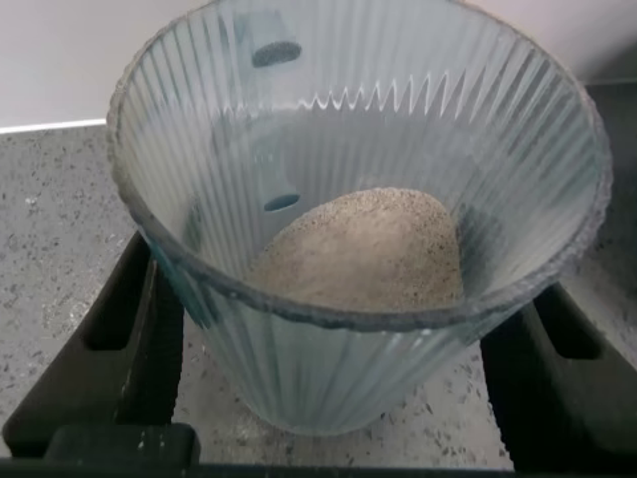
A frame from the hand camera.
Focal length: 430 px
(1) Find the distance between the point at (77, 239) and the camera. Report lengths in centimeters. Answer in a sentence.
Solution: The distance between the lens and the point at (77, 239) is 22.8 cm.
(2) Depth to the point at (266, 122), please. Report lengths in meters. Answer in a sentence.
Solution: Looking through the camera, the point at (266, 122) is about 0.131 m away.
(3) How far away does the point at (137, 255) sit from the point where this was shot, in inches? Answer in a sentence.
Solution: The camera sees the point at (137, 255) at a depth of 3.7 in.
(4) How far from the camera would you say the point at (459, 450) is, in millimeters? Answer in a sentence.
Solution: In this image, the depth of the point at (459, 450) is roughly 178 mm.
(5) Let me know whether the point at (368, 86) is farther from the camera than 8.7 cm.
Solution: Yes
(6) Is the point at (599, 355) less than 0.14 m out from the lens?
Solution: Yes
